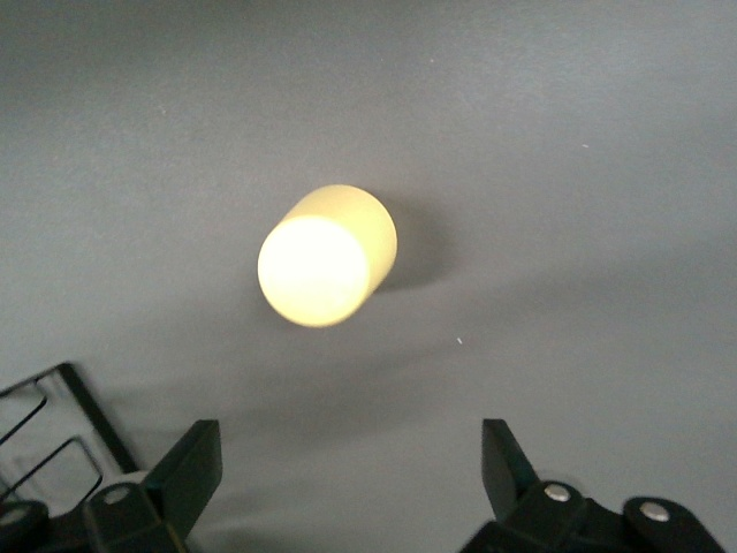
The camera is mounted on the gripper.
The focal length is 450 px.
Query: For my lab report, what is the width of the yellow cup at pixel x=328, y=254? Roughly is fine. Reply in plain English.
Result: The yellow cup at pixel x=328, y=254 is approximately 57 mm in width.
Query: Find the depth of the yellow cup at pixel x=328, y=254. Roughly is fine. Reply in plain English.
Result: The distance from the camera to the yellow cup at pixel x=328, y=254 comes out to 215 mm.
